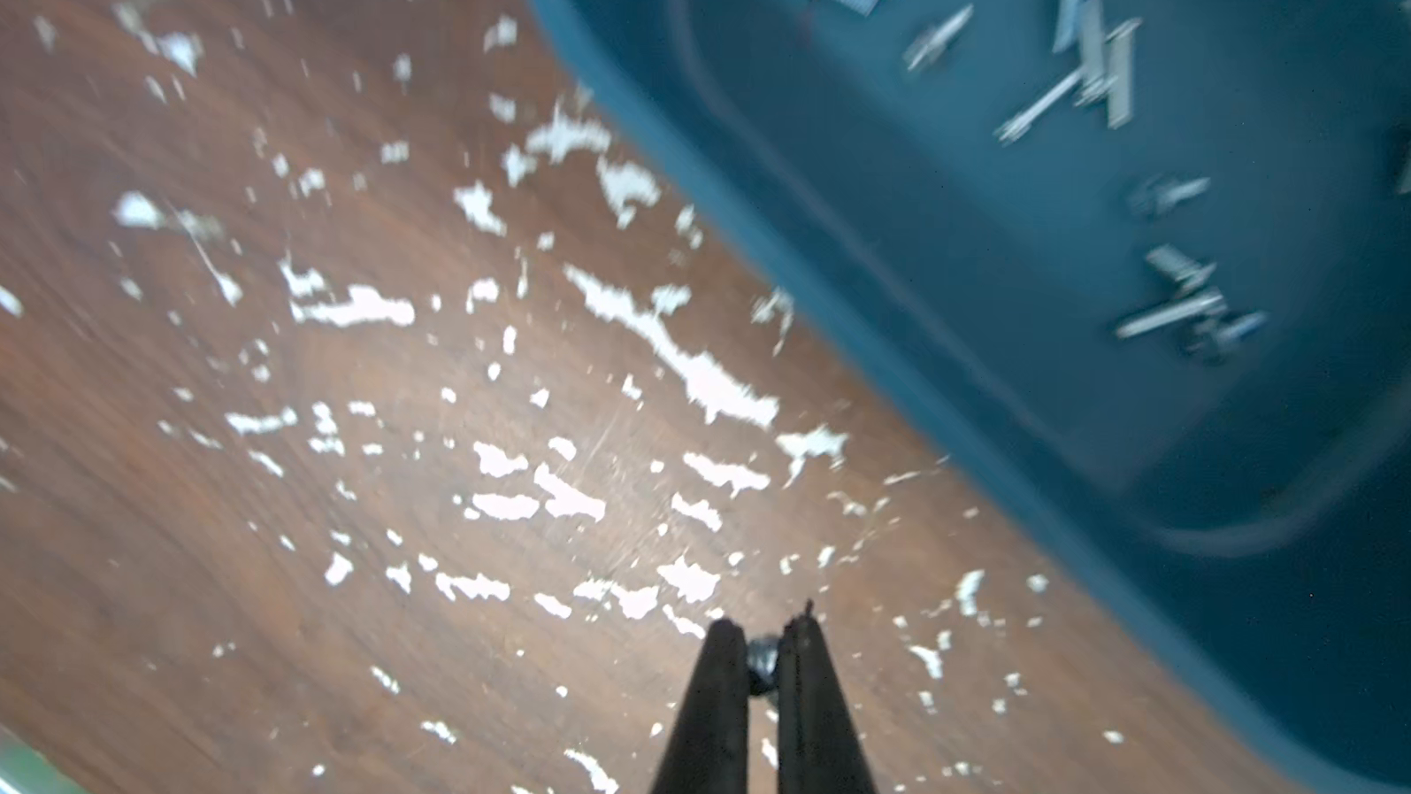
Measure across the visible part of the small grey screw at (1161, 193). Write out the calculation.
Real size ≈ 1.8 cm
Opposite edges: (1131, 209), (1194, 178)
Size in pixels = sqrt((1194 - 1131)^2 + (209 - 178)^2) = 70 px
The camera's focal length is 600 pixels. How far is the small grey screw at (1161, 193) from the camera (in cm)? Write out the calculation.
Depth = focal length * real size / size in pixels = 600 * 1.8 / 70 = 15.4 cm
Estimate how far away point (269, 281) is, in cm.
16.7
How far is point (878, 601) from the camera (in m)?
0.170
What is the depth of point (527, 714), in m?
0.178
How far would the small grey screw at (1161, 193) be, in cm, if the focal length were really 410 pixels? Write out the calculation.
Depth = focal length * real size / size in pixels = 410 * 1.8 / 70 = 10.5 cm
